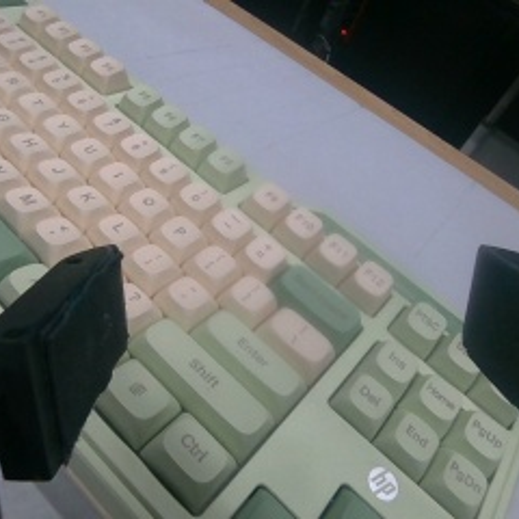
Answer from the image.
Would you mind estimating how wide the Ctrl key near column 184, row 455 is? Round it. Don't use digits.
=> two centimetres
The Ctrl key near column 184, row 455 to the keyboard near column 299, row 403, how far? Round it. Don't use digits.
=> four centimetres
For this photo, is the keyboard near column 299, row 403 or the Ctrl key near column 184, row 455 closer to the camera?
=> the Ctrl key
